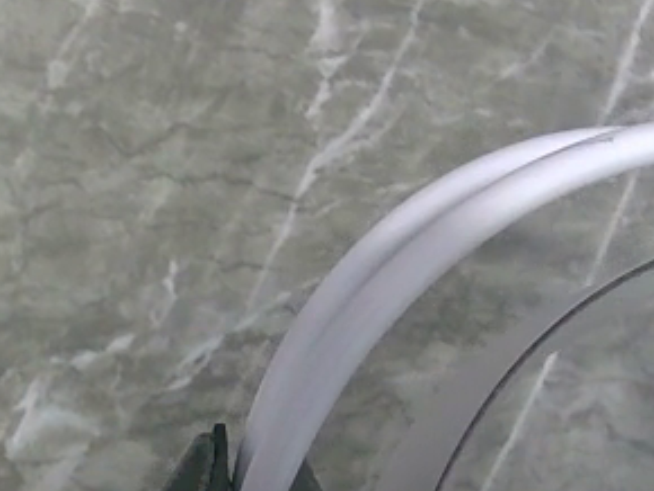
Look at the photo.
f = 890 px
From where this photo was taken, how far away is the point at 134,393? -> approx. 9.8 in
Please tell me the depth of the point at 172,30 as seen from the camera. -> approx. 10.0 in
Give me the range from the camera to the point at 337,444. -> approx. 10.8 in
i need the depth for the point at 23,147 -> approx. 9.4 in
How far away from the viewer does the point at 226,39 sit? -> approx. 10.3 in
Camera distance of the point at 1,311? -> approx. 9.3 in
